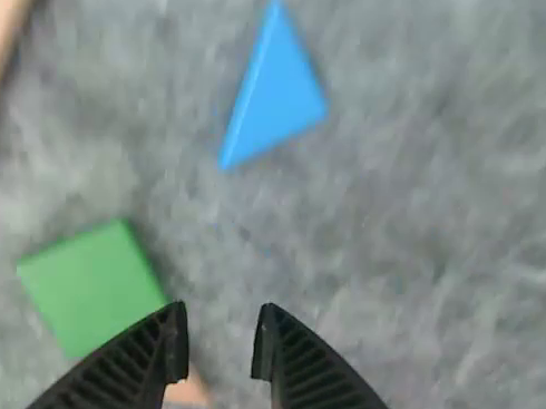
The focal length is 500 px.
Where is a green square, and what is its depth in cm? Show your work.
Pixel: (93, 284)
Edges: (40, 313), (144, 256)
Size in pixels = √((144 − 40)² + (313 − 256)²) = 119 px
True size ≈ 3.6 cm
Distance from the camera = focal length × true size ÷ size in pixels = 500 × 3.6 ÷ 119 = 15.1 cm
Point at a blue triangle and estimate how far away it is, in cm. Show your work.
Pixel: (275, 89)
Edges: (244, 79), (326, 106)
Size in pixels = √((326 − 244)² + (106 − 79)²) = 86 px
True size ≈ 2.3 cm
Distance from the camera = focal length × true size ÷ size in pixels = 500 × 2.3 ÷ 86 = 13.4 cm
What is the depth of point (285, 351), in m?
0.111
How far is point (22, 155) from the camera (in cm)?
14.4
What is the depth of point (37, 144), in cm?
14.3
